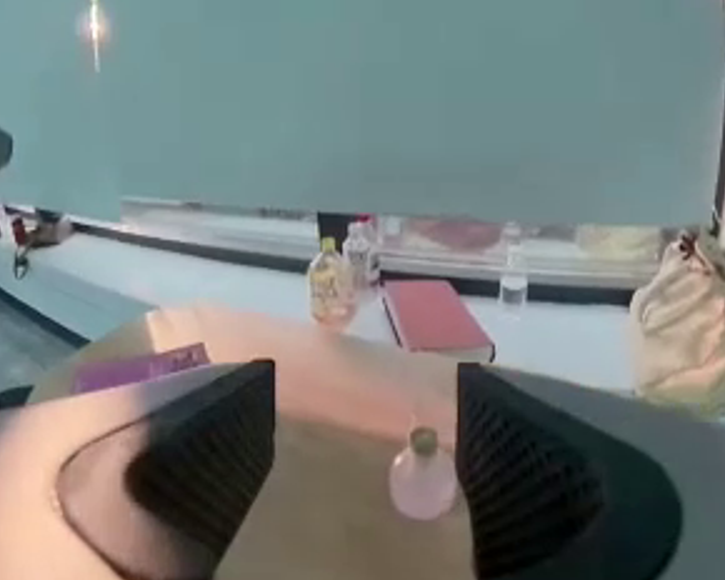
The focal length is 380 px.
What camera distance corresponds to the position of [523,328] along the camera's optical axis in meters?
0.85

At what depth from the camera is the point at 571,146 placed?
26.02 inches

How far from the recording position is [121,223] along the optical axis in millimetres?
1259

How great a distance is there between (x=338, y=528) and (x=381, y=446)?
0.13 m

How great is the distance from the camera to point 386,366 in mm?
676

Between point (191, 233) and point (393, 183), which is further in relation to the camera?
point (191, 233)

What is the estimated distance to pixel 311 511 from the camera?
0.45 metres

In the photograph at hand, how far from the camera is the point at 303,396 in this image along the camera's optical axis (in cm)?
62.5

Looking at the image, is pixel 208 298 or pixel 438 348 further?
pixel 208 298

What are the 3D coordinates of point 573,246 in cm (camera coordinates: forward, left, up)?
(103.5, -62.3, 10.3)

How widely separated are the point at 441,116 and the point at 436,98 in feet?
0.13

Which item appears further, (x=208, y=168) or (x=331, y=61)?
(x=208, y=168)

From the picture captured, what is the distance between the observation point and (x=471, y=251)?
1117 mm

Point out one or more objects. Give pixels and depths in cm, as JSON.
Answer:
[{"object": "container", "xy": [423, 476], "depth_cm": 38.5}]

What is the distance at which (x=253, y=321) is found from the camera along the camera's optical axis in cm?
81.7

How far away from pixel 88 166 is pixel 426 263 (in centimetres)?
128.2

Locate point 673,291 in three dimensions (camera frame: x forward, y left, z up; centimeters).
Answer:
(67.2, -64.1, -4.0)

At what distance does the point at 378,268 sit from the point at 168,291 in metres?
0.61
